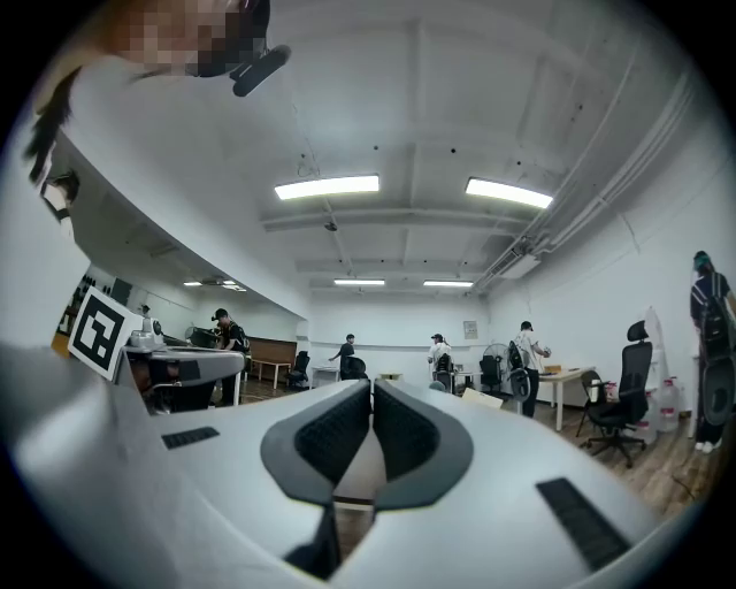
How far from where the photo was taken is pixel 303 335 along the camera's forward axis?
5.030 meters

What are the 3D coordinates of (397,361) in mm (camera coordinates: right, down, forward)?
(684, 1855, 4719)

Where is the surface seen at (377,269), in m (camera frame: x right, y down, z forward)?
(0.120, -0.656, 4.330)

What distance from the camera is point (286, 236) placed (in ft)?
11.612

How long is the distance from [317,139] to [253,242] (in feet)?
7.104

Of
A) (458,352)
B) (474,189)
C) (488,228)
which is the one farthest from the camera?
(458,352)

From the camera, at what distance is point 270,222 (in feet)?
9.491

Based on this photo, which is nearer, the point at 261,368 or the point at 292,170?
the point at 292,170

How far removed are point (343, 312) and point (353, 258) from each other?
1806mm

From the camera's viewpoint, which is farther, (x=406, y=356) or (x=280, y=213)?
(x=406, y=356)

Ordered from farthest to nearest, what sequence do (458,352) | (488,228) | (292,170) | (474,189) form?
1. (458,352)
2. (488,228)
3. (292,170)
4. (474,189)

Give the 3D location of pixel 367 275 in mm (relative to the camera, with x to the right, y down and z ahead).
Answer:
(-142, -524, 4442)

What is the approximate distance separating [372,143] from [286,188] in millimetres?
1271

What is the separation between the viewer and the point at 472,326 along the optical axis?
186.34 inches

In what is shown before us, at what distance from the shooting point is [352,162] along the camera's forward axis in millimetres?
2162

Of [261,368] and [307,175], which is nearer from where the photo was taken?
[307,175]

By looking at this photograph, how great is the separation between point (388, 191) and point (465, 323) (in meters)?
4.158

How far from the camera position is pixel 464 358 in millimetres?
4518

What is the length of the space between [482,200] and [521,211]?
2.837 ft

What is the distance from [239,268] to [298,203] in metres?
1.568

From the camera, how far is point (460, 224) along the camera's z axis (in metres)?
2.798

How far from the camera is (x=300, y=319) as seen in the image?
5315 millimetres

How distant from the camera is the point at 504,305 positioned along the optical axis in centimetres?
405.0
